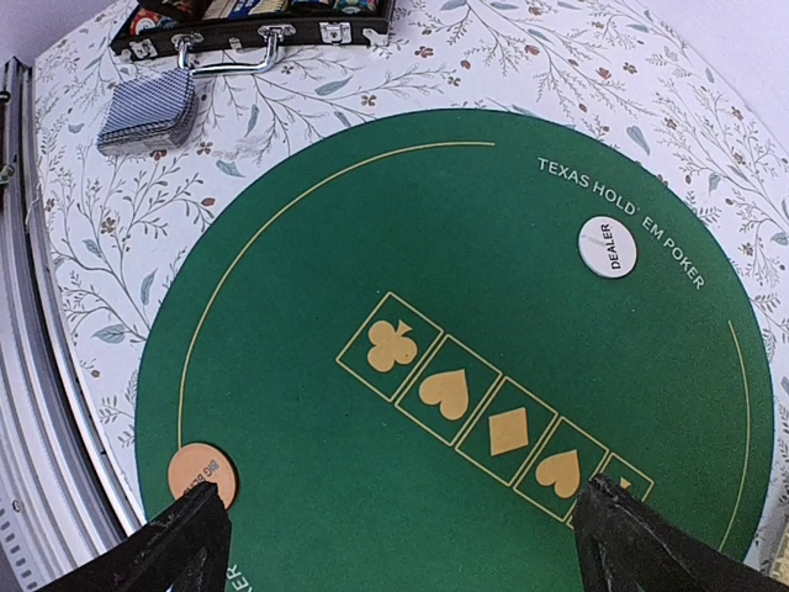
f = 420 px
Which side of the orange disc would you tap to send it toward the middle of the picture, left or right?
left

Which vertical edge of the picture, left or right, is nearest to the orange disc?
left

